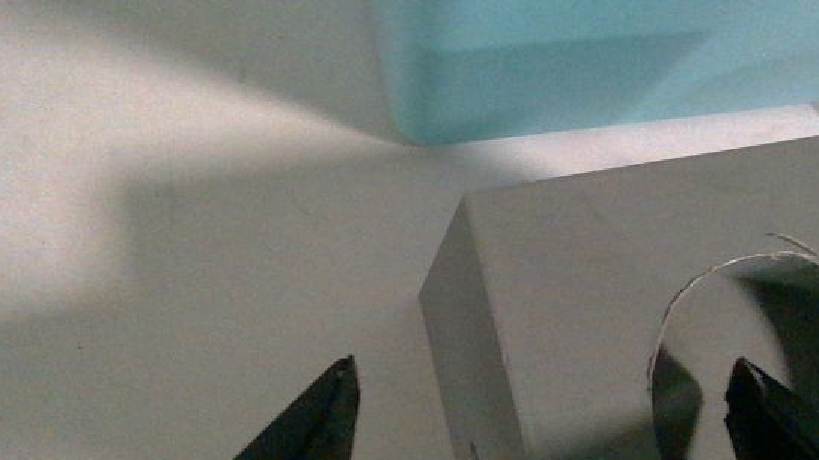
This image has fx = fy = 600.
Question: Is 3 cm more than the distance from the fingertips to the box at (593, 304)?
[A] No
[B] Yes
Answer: B

